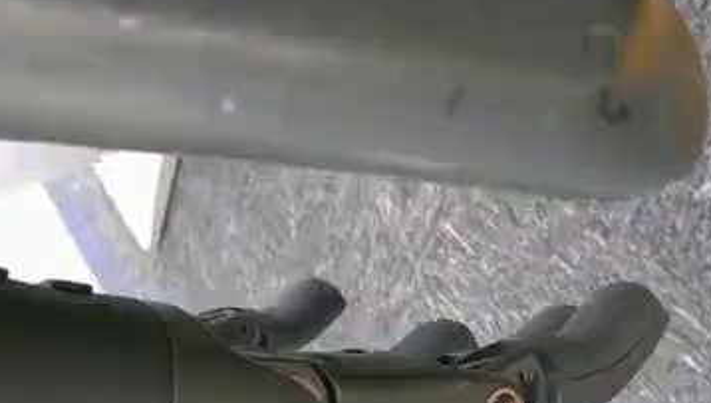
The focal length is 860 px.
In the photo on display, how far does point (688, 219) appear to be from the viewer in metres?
0.64

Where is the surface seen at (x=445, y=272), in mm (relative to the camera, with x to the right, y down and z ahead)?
(92, 73, 863)

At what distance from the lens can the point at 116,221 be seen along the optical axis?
4.897 feet

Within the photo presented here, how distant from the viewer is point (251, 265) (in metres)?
1.17

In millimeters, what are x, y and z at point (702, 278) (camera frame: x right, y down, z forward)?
(262, 58, 628)

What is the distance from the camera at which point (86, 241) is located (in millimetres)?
1607

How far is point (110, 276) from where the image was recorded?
60.81 inches

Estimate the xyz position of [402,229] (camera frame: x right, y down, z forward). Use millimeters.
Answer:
(51, 30, 911)

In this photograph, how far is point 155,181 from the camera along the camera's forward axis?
53.19 inches

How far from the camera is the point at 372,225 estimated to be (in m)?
0.95

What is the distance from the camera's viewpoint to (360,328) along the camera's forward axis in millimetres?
986

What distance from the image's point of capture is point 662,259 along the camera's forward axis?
657 mm
